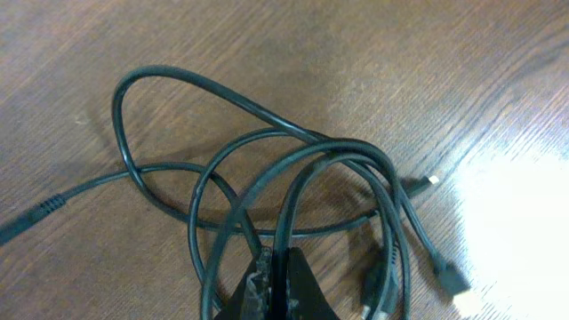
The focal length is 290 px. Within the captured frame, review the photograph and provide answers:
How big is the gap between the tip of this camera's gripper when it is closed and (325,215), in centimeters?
11.3

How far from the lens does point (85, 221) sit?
0.208 meters

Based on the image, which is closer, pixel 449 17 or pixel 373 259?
pixel 373 259

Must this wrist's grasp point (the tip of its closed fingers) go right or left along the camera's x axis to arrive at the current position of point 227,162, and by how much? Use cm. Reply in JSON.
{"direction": "left", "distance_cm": 4.2}

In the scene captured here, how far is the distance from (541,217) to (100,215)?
0.315 metres

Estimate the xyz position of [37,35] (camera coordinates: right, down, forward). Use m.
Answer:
(-0.197, -0.100, 0.227)

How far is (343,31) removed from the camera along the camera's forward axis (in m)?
0.223

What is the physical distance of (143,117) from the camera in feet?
0.712

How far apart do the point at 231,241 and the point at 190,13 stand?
17.9 cm

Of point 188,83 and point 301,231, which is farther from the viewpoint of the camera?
point 188,83

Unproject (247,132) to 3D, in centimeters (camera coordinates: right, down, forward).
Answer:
(-2.8, -2.1, 21.4)

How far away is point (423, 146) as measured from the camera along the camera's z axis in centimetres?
21.0

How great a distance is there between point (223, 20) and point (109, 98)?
4.18 inches

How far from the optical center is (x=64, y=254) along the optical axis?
205 millimetres

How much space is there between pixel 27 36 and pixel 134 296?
220 millimetres

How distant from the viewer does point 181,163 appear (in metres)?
0.210

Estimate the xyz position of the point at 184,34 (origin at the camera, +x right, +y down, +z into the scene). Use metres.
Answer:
(-0.079, -0.099, 0.225)

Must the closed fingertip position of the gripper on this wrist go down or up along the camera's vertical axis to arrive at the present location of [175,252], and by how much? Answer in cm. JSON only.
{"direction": "down", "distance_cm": 3.1}

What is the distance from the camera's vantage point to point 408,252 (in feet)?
0.634

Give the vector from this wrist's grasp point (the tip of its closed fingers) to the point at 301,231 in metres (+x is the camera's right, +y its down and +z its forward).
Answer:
(0.012, 0.015, 0.103)

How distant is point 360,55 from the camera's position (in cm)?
22.0

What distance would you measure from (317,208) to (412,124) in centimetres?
9.3

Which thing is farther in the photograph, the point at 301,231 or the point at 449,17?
the point at 449,17

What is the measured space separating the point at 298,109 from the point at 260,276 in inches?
6.26

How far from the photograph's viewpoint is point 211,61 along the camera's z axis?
222mm
